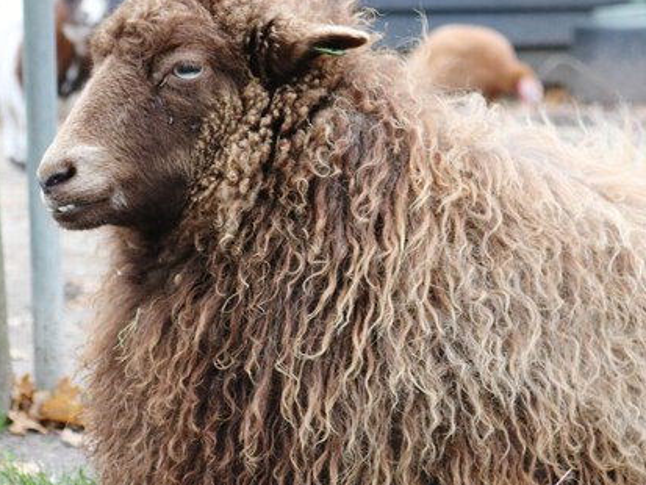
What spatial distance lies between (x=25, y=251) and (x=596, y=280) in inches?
209

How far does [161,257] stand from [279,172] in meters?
0.42

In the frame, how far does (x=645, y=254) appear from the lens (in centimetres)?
415

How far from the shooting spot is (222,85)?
3.78 metres

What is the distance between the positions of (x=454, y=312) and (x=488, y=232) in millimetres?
253

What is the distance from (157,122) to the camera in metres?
3.75

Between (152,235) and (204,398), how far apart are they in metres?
0.48

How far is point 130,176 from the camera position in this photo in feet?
12.2

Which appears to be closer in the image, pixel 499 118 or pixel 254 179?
pixel 254 179

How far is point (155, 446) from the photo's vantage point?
3.90 metres

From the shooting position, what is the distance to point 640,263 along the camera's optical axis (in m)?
4.08

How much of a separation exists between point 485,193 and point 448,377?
524mm

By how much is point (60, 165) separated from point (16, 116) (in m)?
7.78

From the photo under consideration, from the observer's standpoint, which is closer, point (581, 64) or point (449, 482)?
point (449, 482)

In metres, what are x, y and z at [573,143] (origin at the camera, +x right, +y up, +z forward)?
(0.89, 0.35, 5.12)

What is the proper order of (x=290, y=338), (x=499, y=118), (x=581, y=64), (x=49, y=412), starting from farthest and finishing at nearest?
(x=581, y=64), (x=49, y=412), (x=499, y=118), (x=290, y=338)

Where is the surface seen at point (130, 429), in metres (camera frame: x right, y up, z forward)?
(-0.53, -0.52, 3.98)

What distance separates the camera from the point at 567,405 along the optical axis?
3853 millimetres

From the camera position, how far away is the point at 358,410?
3.71 meters

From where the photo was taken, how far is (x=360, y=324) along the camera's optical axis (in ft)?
12.4

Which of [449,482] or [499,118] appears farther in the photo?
[499,118]

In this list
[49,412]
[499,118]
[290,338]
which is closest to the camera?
[290,338]

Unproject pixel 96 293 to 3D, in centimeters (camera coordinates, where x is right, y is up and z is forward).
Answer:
(-66, -15, 422)
